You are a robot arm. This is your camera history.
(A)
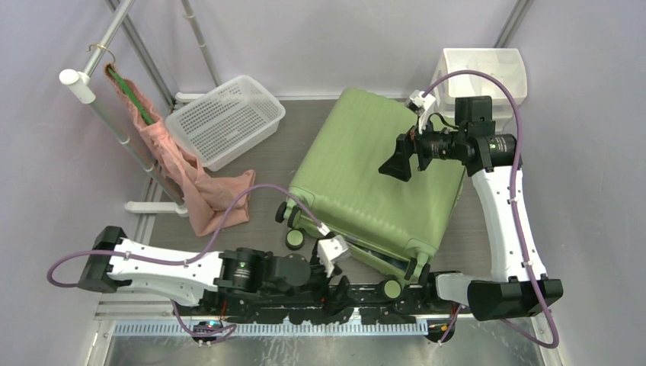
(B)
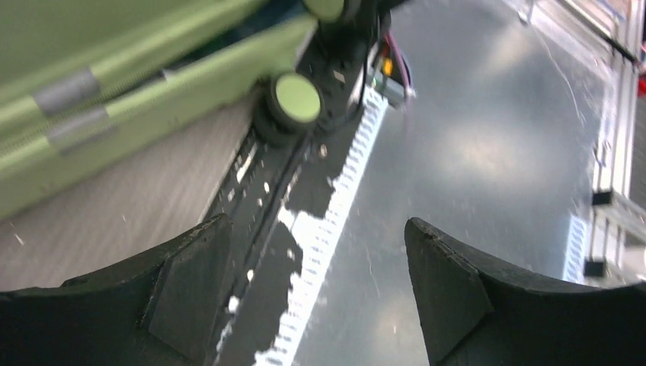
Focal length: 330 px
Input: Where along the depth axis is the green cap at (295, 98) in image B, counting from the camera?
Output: ~296 millimetres
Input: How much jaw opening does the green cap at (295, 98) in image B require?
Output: ~47 millimetres
